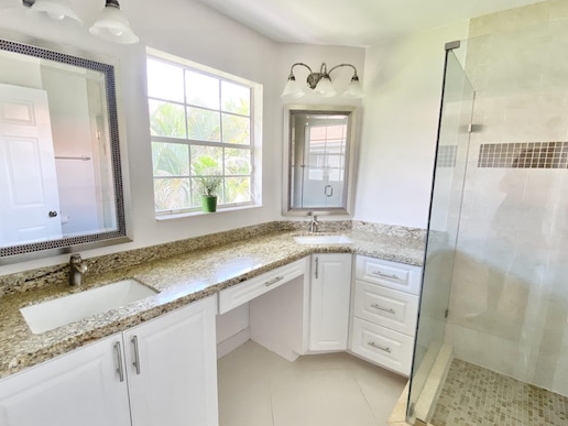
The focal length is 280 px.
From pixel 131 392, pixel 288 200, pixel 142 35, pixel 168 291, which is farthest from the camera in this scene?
pixel 288 200

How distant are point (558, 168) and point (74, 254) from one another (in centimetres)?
269

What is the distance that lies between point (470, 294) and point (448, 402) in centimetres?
75

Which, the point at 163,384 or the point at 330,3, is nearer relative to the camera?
the point at 163,384

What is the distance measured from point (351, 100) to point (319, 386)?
7.15 ft

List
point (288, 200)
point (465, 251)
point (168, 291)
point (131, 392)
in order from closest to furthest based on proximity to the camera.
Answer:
point (131, 392)
point (168, 291)
point (465, 251)
point (288, 200)

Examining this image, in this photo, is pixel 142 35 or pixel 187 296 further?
pixel 142 35

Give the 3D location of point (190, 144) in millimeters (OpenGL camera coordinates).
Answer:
(-629, 454, -1883)

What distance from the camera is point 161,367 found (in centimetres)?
110

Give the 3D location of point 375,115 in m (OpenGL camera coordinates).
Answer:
(0.74, 0.79, -2.37)

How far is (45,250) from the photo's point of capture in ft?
3.97

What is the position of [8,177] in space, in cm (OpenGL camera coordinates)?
(-113, 14, -110)

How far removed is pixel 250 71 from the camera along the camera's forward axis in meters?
2.12

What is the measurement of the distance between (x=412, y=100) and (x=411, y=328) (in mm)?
1638

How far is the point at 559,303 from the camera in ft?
5.99

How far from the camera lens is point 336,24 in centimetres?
200

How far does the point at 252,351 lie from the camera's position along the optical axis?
222 cm

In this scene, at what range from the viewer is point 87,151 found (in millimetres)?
1334

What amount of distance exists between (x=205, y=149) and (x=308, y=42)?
1204mm

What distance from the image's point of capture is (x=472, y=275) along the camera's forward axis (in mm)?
2066

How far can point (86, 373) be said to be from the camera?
89cm

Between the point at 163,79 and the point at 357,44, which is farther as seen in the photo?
the point at 357,44

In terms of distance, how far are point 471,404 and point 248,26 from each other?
285cm
